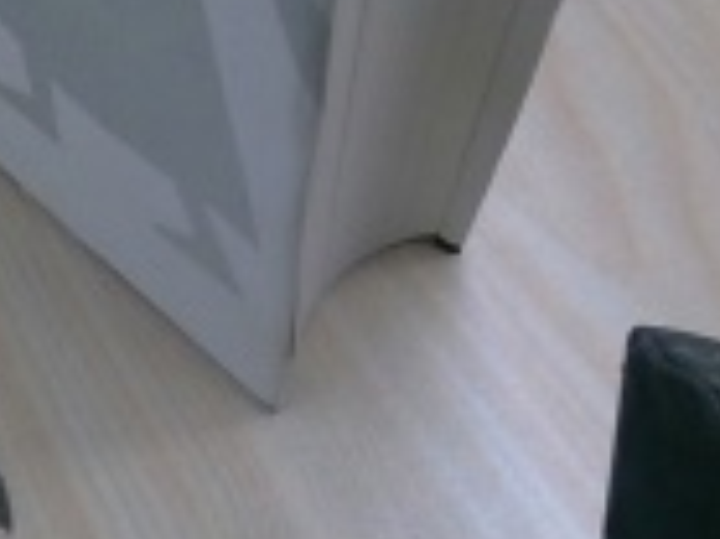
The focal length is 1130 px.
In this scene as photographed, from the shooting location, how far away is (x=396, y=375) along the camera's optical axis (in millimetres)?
199

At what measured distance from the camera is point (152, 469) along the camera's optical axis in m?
0.19

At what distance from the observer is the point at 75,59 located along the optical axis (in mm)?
152

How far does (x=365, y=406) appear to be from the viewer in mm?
196

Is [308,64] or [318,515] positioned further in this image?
[318,515]

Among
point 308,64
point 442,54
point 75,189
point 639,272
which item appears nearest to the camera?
point 308,64

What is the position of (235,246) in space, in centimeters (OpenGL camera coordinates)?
(-1.8, 0.3, -15.8)

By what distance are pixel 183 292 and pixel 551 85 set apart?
8.6 centimetres

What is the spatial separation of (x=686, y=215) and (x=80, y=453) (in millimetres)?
117

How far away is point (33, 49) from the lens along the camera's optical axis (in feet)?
0.52

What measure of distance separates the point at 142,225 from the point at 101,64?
35 mm

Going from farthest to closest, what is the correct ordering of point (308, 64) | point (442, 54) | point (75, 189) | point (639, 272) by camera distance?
1. point (639, 272)
2. point (75, 189)
3. point (442, 54)
4. point (308, 64)

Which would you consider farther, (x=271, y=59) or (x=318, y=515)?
(x=318, y=515)

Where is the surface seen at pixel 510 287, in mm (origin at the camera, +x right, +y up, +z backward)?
(26, -4, -207)

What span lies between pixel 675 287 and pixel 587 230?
0.060ft

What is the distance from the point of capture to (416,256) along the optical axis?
209 mm

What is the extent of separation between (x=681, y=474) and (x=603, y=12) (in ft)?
0.51

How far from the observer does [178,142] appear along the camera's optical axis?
0.15 metres

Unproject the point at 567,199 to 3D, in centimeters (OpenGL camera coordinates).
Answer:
(3.7, 1.2, -21.6)

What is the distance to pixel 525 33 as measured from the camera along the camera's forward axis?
0.530 feet

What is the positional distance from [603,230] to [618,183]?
1.0 cm

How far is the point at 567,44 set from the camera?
0.23 m

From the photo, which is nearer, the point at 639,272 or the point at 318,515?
the point at 318,515
